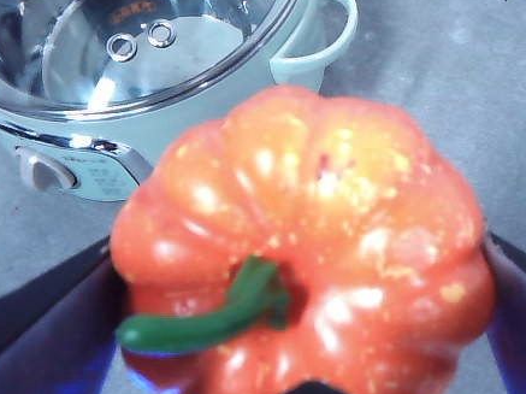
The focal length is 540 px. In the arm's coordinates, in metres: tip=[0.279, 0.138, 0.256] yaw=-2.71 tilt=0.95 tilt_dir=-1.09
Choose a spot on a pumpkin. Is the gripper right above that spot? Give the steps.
Pumpkin: pixel (307, 271)
Spot straight below the gripper: (304, 241)
Gap right in the picture: about 0.002 m
Gap up in the picture: about -0.017 m
Picture right, in the arm's axes = (cos(yaw), sin(yaw)) = (cos(-2.71), sin(-2.71)) = (-0.908, -0.418)
Picture up, in the arm's axes = (-sin(yaw), cos(yaw)) = (0.418, -0.908)
Move = gap right * picture right + gap up * picture up = 0.002 * (-0.908, -0.418) + (-0.017) * (0.418, -0.908) = (-0.009, 0.015) m
Target = tip + move = (0.279, 0.138) + (-0.009, 0.015) = (0.270, 0.153) m
Distance to move = sqrt((-0.009)^2 + 0.015^2) = 0.017 m
Lined up (within 0.02 m)? 0.017 < 0.02, so yes
